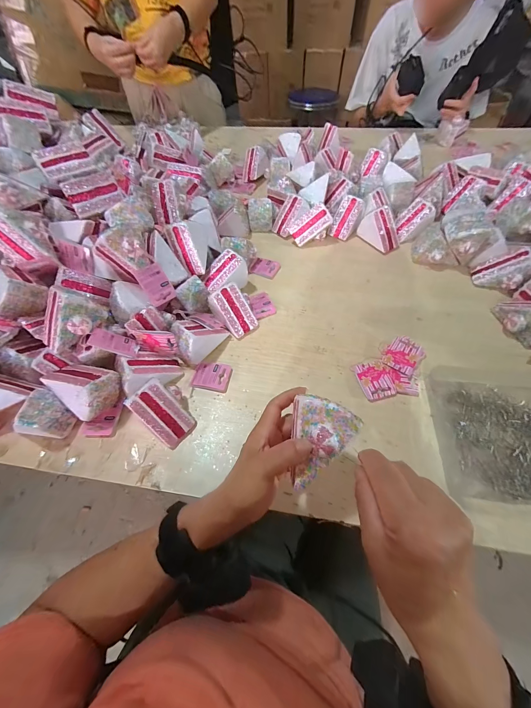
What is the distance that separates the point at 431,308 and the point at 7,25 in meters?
2.408

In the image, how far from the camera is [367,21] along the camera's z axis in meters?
1.418

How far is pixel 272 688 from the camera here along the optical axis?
0.201 m

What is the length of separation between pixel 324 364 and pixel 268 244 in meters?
0.323

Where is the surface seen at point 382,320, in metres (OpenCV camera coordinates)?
(0.214, -0.061, 0.486)

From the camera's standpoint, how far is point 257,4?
1.395 meters

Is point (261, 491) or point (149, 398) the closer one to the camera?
point (261, 491)

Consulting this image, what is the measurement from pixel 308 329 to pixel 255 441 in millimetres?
264

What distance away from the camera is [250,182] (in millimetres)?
741

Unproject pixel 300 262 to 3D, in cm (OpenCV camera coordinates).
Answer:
(7.6, -19.5, 57.2)

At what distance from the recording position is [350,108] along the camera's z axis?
104.0cm

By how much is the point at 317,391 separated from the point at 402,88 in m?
1.016

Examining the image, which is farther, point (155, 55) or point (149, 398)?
point (155, 55)

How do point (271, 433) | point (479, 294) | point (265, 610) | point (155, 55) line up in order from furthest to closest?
point (155, 55) → point (479, 294) → point (265, 610) → point (271, 433)

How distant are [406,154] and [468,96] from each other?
1.156 ft

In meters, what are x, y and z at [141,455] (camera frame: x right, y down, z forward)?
(-0.166, 0.136, 0.357)

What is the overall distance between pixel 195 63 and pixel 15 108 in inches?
26.80

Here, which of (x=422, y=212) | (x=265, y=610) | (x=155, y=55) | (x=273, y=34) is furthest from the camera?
(x=273, y=34)

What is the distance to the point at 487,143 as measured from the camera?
88.0 cm

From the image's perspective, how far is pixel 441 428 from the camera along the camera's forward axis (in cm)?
38.2

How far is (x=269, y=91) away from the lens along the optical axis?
165.4 centimetres

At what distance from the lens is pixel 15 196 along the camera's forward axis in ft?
1.365

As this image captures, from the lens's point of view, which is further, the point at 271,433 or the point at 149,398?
the point at 149,398
